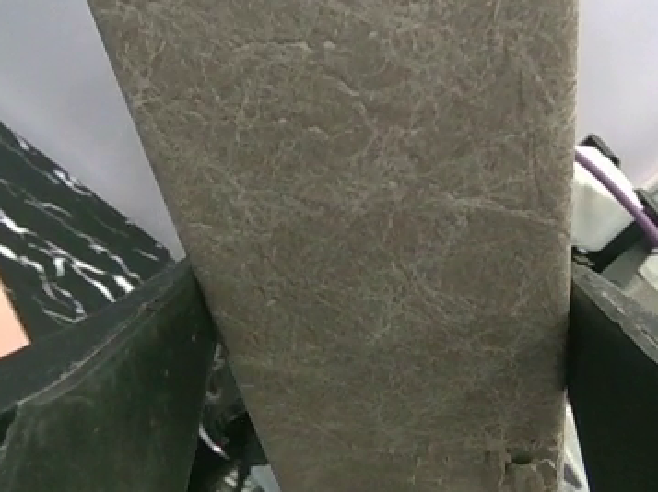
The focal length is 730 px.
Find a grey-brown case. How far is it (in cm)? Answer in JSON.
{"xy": [334, 10], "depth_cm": 9.2}
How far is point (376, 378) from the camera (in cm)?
13.4
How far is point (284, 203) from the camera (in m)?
0.11
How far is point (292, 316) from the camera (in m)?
0.12
